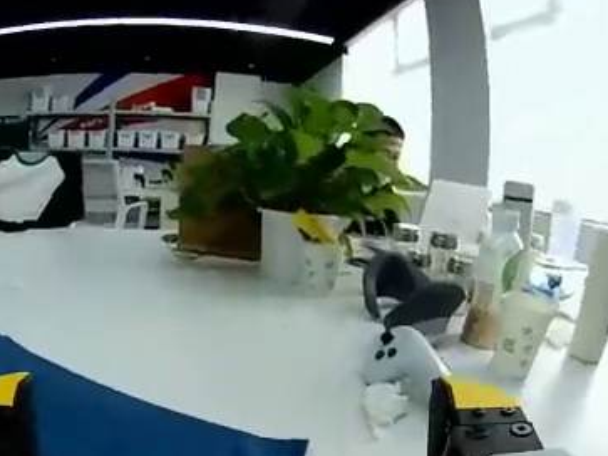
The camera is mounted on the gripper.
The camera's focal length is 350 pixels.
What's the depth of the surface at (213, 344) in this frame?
around 14.6 inches

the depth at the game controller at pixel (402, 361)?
around 11.9 inches

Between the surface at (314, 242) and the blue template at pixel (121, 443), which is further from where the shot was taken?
the surface at (314, 242)

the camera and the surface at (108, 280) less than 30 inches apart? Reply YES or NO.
YES

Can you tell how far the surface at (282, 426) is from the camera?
around 9.7 inches

